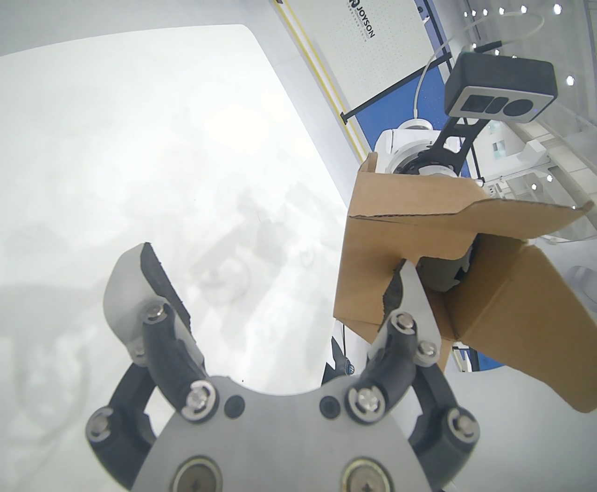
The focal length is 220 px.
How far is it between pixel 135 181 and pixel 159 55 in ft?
0.643

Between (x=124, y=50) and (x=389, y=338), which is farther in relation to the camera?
(x=124, y=50)

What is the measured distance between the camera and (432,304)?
0.154 meters

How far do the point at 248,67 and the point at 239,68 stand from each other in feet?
0.104

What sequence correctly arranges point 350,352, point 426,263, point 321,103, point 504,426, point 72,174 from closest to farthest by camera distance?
point 426,263, point 72,174, point 504,426, point 350,352, point 321,103

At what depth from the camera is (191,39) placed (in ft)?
1.088

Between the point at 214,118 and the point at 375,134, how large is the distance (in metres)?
3.008

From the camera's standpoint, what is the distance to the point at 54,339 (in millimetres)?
160

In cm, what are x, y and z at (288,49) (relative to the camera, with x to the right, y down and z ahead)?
(3.2, -194.5, 206.5)

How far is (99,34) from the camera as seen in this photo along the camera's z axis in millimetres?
780

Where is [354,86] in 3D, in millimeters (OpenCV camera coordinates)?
(796, -1883, 2495)

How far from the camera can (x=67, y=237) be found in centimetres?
18.0

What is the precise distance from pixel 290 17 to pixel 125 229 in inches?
126.39

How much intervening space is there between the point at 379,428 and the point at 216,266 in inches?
10.46

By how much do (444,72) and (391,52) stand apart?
1.844 ft

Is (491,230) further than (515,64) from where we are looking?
No

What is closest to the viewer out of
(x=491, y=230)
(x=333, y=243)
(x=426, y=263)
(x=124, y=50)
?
(x=491, y=230)

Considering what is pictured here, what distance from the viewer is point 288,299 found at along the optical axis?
394 mm

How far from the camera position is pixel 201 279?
272 millimetres

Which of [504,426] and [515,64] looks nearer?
[515,64]

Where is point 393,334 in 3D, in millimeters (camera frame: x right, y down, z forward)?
(39, 30, 79)

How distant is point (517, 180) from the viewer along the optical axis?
391.0cm

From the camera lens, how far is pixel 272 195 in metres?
0.415
